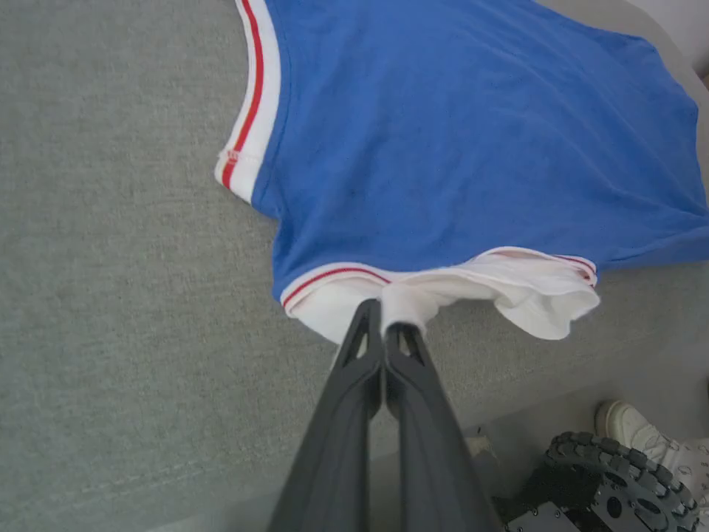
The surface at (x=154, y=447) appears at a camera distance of 0.18 meters.
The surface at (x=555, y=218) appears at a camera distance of 0.26 meters.
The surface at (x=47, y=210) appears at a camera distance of 0.19 meters.
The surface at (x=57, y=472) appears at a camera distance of 0.17 meters.
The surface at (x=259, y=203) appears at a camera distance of 0.21 meters.
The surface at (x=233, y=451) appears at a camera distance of 0.19 meters.
